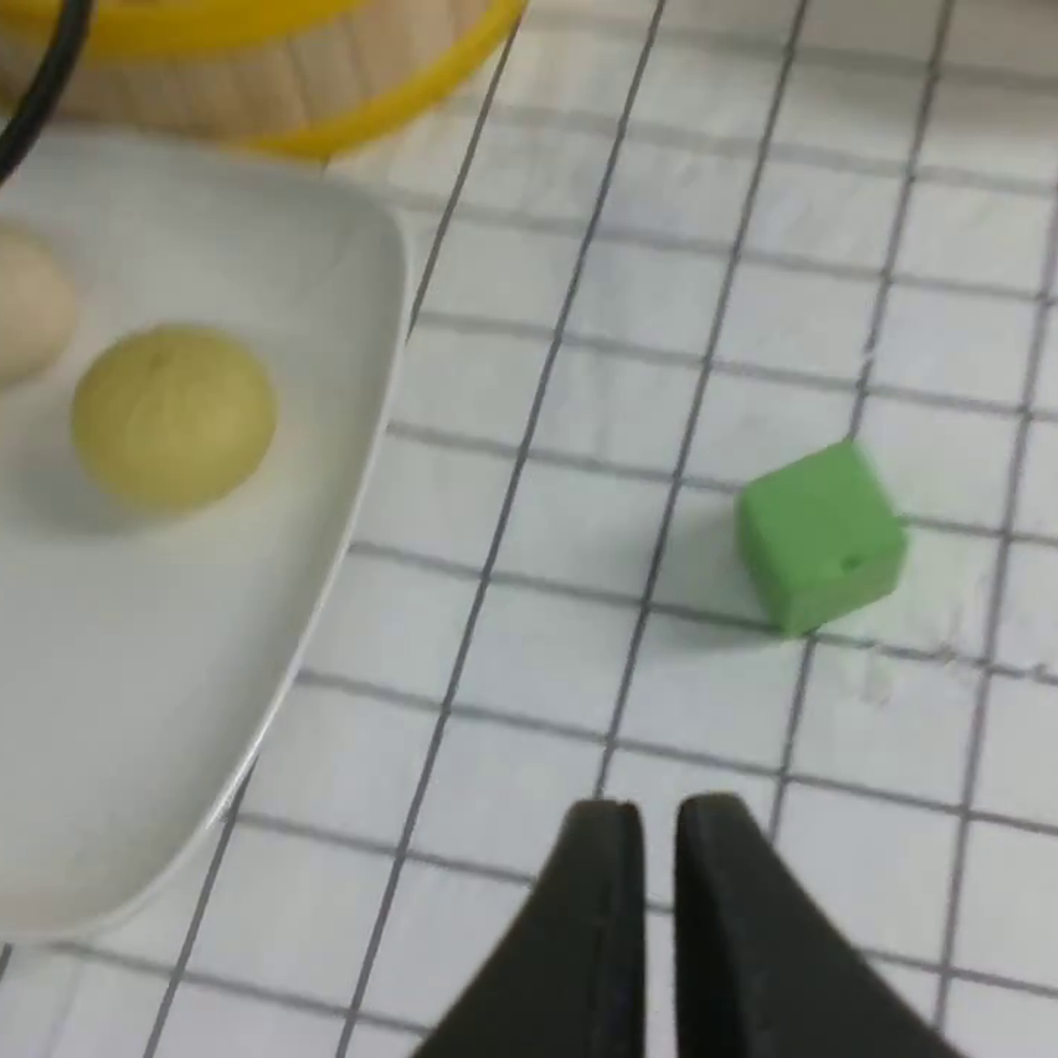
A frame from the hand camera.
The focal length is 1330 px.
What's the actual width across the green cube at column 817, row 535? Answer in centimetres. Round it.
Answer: 4
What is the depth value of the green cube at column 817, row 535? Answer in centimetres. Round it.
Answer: 33
